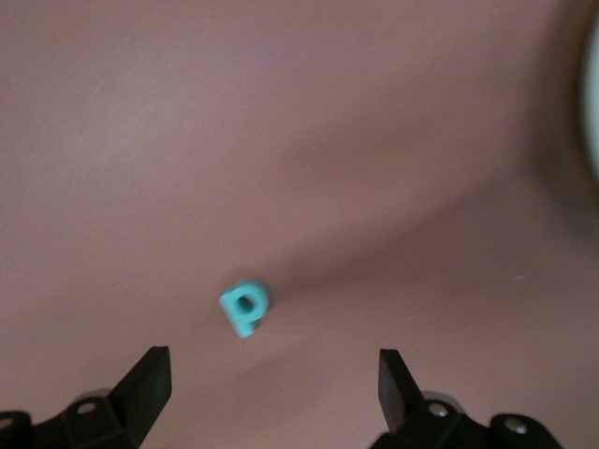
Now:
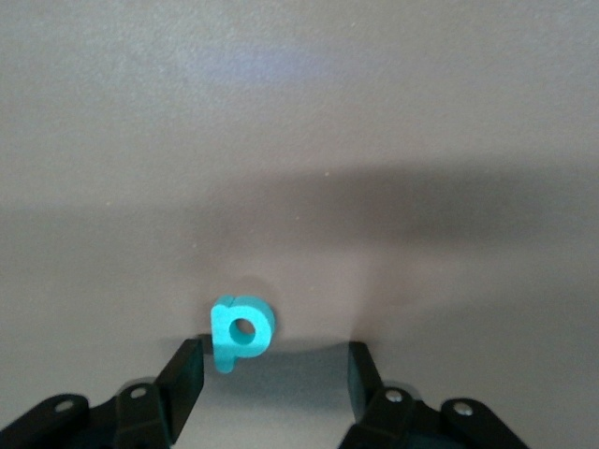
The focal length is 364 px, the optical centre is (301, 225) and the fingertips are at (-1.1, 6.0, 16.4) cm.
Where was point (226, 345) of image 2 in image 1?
[240, 317]
